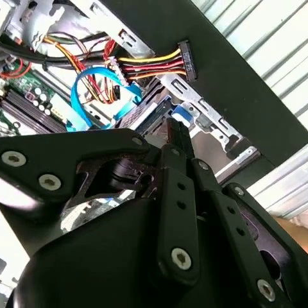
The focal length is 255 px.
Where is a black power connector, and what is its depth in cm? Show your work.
Location: (185, 57)
Edges: (182, 41), (192, 81)
Span in the image = √((192 − 182)² + (81 − 41)²) = 41 px
True span ≈ 2.4 cm
Depth = focal length × true span ÷ span in the image = 255 × 2.4 ÷ 41 = 14.9 cm
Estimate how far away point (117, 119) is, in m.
0.291
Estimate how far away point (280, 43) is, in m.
0.321
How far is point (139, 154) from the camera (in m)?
0.112
